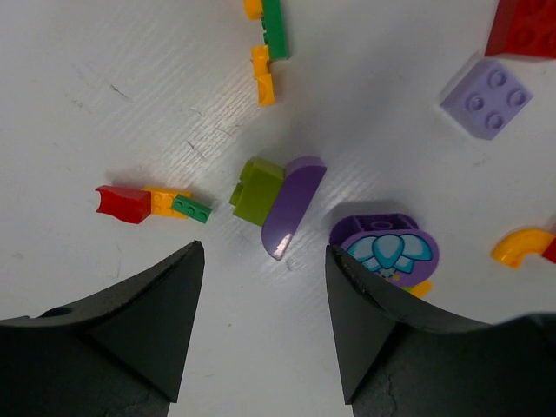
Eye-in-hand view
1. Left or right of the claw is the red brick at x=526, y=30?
Right, judging by the image.
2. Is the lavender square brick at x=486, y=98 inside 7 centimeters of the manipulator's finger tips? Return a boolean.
False
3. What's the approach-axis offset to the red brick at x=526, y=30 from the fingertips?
That'd be 10.7 centimeters.
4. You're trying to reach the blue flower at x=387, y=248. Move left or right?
Right, that's it.
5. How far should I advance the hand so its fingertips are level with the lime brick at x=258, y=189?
I'd say 5.1 centimeters.
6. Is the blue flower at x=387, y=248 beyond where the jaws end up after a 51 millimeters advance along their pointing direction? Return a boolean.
False
